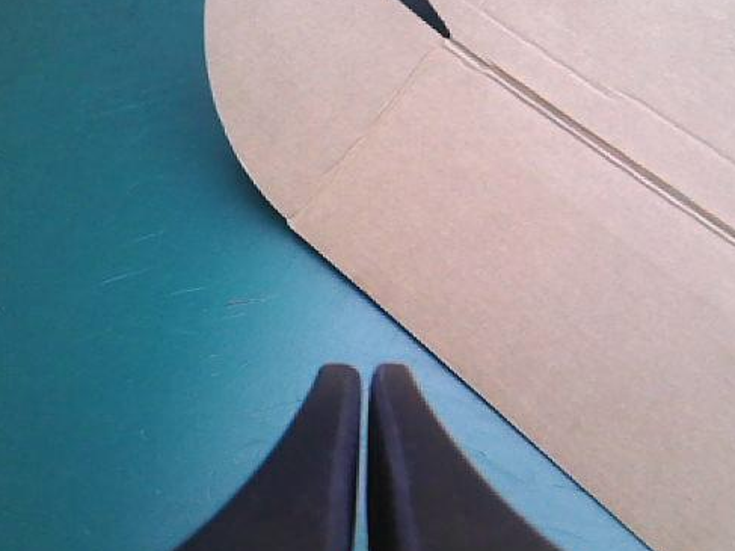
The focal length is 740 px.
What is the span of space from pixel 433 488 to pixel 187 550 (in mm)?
27

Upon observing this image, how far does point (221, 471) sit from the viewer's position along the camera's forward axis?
27.1cm

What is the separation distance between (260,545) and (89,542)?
0.222 meters

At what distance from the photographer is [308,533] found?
0.245 ft

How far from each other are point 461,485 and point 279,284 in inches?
8.45

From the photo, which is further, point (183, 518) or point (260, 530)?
point (183, 518)

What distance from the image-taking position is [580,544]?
0.851 ft

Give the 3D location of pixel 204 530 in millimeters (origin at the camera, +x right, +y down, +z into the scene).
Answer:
(-16, 25, 76)

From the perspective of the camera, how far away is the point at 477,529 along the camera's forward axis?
77 millimetres

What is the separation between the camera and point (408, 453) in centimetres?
9.2

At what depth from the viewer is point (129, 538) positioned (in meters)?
0.266

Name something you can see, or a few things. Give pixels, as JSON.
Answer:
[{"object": "box", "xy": [598, 242]}]

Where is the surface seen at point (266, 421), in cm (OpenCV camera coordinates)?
(-3.7, 5.3, 27.6)

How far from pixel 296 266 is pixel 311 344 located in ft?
0.108

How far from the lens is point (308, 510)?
79 mm

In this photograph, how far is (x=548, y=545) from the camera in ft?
0.244
